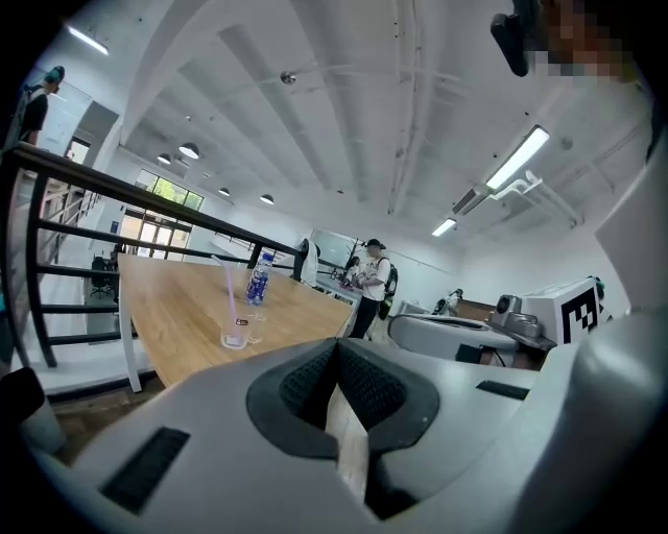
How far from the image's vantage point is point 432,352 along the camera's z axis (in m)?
0.108

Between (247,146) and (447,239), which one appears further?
(447,239)

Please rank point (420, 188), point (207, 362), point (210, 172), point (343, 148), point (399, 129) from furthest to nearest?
point (210, 172) → point (420, 188) → point (343, 148) → point (399, 129) → point (207, 362)

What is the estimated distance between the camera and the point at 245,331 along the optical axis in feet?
1.035

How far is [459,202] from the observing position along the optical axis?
7.753ft

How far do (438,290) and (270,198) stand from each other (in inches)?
266.33

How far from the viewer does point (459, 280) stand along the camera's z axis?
15.564ft

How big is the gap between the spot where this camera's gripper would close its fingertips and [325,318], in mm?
696

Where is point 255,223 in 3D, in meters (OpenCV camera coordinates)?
(-3.498, -1.798, 6.329)

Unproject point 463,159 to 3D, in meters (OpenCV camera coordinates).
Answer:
(2.343, -1.939, 2.080)

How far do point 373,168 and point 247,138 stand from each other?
3.605 meters

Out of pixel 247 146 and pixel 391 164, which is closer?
pixel 391 164

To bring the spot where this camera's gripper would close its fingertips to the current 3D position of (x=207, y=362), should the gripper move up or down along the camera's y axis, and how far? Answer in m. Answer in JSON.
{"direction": "down", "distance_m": 0.143}

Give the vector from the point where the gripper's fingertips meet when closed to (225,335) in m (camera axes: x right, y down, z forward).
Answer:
(-0.260, 0.109, 0.194)

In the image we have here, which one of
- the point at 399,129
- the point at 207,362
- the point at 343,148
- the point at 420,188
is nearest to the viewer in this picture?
the point at 207,362

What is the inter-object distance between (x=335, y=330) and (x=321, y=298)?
510 mm

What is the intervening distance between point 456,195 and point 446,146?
1.467 m

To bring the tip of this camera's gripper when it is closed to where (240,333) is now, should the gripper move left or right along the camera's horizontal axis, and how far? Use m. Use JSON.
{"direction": "left", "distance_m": 0.223}

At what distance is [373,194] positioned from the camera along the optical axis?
4.955 meters

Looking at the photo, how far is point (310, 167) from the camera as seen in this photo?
4.455 meters

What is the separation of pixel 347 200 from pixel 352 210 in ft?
1.429

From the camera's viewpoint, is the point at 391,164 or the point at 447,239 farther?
the point at 447,239

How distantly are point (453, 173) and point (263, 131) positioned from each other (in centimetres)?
474.6

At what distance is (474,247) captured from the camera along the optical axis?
14.092ft

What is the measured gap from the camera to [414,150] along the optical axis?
241.8cm

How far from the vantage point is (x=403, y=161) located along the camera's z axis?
9.006 feet

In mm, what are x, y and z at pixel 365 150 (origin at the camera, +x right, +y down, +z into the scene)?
(703, -2666, 3176)
